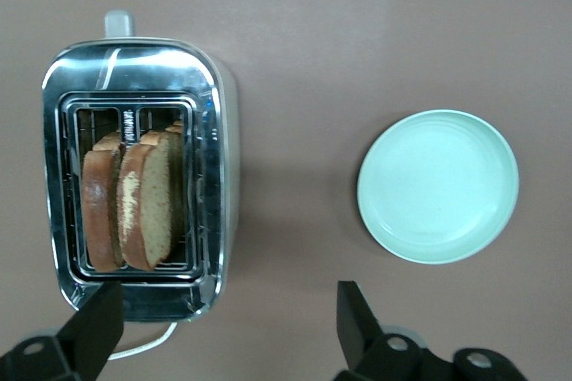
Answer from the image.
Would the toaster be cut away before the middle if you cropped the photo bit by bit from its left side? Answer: yes
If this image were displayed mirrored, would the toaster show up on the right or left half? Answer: right
